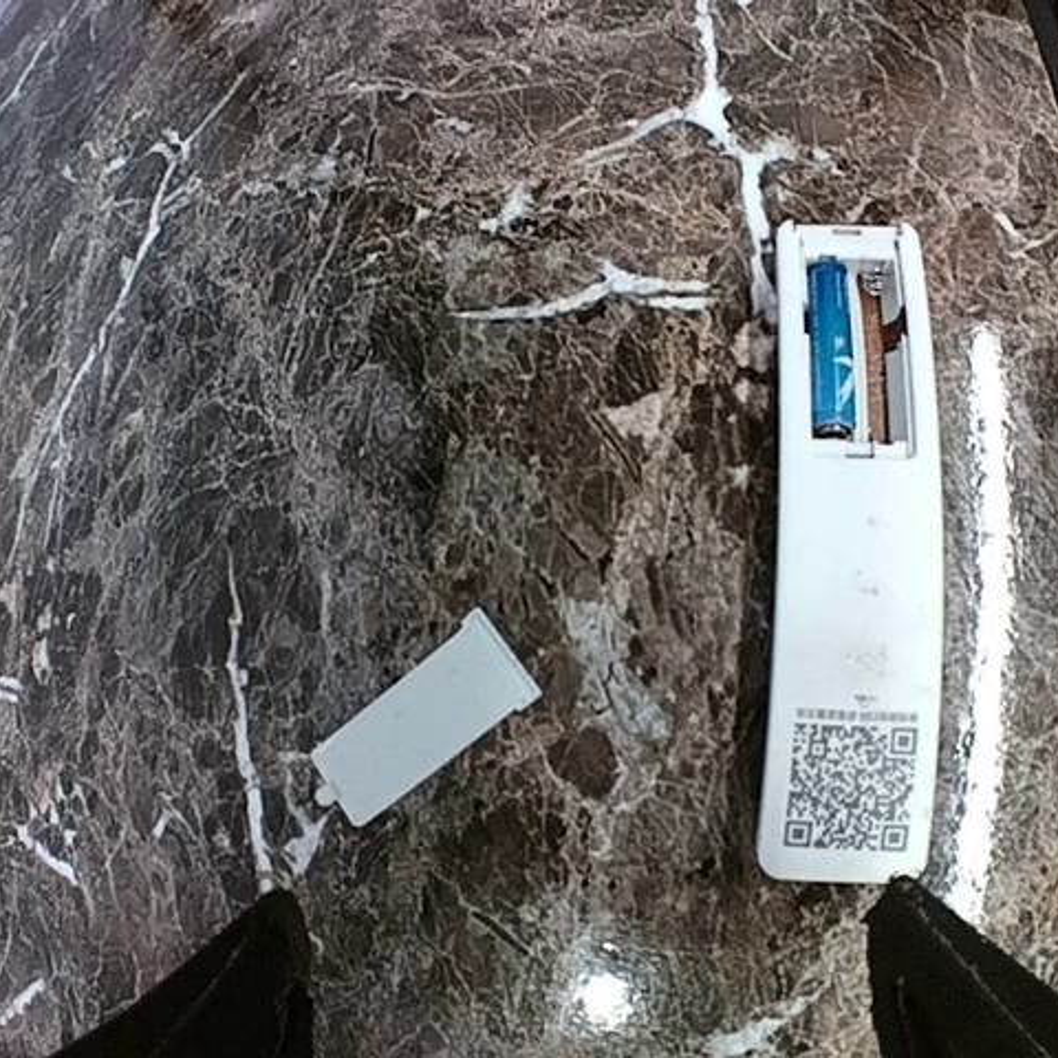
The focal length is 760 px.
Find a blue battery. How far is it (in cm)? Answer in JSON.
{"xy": [834, 349], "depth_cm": 15.9}
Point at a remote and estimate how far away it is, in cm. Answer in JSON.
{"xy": [851, 578], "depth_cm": 14.5}
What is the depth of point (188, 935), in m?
0.19
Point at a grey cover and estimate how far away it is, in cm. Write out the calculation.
Pixel: (426, 713)
Edges: (389, 689), (444, 763)
Apparent size = √((444 - 389)² + (763 - 689)²) = 92 px
Actual size ≈ 2.3 cm
Distance from the camera = focal length · actual size / apparent size = 760 · 2.3 / 92 = 19.0 cm
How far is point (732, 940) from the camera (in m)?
0.15
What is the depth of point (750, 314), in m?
0.18
